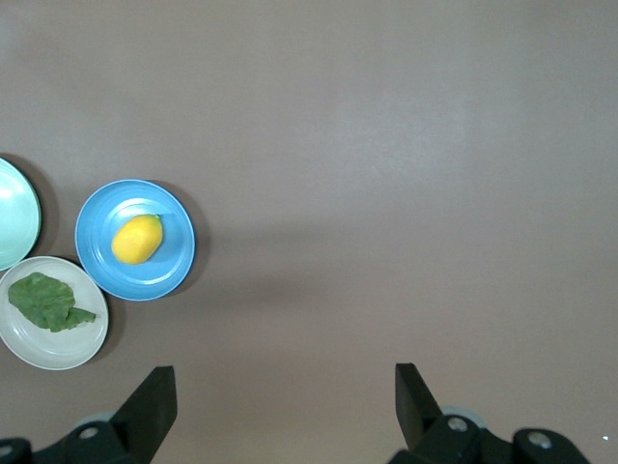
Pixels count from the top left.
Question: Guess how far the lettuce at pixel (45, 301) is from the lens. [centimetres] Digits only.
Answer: 62.8

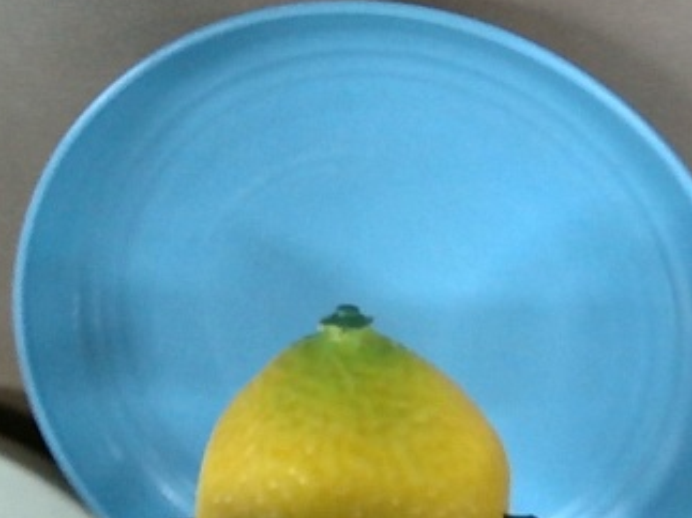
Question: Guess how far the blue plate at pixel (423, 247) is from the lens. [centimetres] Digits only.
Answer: 22.5

